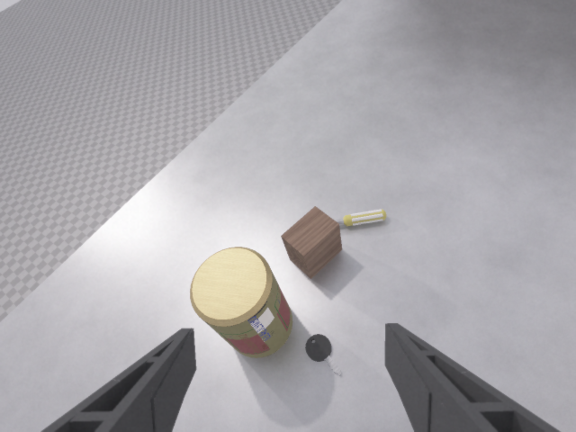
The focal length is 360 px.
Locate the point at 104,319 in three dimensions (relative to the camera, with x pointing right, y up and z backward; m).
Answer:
(-0.222, -0.125, -0.433)

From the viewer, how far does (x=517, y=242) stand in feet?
1.291

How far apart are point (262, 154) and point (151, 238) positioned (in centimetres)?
20.2

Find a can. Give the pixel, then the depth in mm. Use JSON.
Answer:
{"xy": [242, 301], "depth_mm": 293}

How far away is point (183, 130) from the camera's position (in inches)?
74.21

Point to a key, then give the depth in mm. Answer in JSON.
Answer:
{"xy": [321, 351], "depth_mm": 362}

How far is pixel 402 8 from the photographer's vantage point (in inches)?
28.16

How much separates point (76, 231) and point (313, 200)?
1.493 m

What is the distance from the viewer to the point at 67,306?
0.454 meters

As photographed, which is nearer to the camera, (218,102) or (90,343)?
(90,343)

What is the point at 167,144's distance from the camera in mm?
1839

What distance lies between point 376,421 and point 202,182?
0.381 metres

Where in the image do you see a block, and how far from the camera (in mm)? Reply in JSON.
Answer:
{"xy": [312, 241], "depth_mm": 377}

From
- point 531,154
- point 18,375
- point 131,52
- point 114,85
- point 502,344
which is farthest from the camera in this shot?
point 131,52

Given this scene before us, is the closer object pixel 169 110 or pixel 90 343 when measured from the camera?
pixel 90 343

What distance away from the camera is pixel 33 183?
1.859m

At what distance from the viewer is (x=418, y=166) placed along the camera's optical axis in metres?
0.479

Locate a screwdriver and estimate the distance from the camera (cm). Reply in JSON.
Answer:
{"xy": [363, 218], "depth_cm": 43.2}

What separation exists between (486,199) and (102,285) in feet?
1.621

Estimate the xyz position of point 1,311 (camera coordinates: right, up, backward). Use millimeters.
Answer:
(-1144, -382, -1424)

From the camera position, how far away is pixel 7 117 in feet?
7.542
